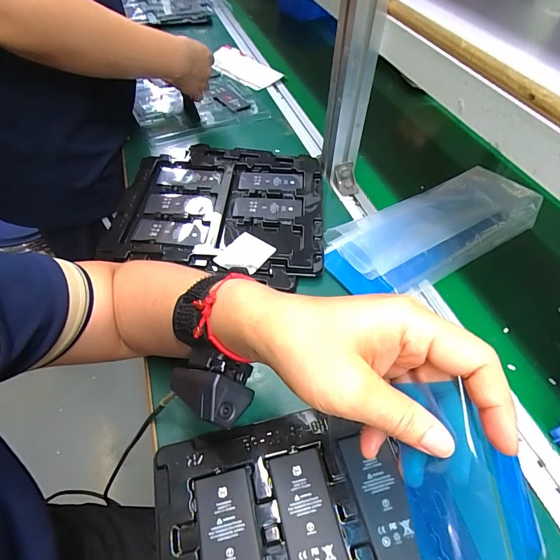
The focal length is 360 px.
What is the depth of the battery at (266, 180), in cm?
52.9
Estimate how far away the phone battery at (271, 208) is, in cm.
49.2
